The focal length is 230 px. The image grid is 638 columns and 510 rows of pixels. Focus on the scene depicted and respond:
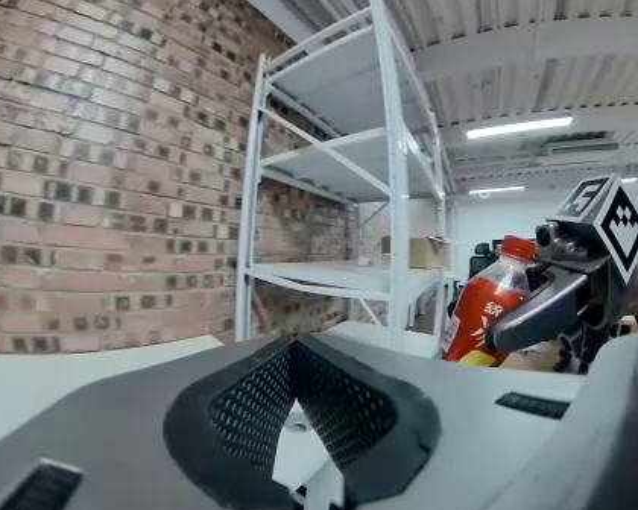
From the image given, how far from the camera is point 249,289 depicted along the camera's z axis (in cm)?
86.7

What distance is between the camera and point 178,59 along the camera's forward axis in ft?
1.807

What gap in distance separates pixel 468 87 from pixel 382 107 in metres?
2.008

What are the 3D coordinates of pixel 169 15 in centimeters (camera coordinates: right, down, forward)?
(-54.9, -87.6, 46.1)

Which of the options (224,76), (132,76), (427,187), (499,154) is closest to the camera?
(132,76)

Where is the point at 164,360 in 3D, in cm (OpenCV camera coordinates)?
(-43.8, 32.8, 57.7)

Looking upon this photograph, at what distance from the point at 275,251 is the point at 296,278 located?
1.163 ft

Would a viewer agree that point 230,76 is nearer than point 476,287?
No

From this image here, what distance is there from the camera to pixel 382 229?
2145 millimetres

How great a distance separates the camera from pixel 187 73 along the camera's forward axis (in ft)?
1.948

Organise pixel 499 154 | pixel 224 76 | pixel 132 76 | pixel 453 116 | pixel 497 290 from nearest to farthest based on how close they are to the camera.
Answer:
pixel 497 290, pixel 132 76, pixel 224 76, pixel 453 116, pixel 499 154

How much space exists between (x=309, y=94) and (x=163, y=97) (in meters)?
0.688

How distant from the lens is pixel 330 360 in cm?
8.9

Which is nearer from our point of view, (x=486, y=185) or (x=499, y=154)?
(x=499, y=154)

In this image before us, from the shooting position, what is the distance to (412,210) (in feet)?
10.450

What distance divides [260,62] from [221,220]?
0.757 m

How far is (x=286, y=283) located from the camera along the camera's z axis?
714 mm

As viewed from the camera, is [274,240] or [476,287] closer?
[476,287]

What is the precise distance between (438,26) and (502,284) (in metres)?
2.352

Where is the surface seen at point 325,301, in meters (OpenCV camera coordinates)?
(0.043, 0.285, 1.423)

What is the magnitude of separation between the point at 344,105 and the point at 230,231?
2.869 ft

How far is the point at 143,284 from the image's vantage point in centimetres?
60.0

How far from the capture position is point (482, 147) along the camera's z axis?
330.3cm
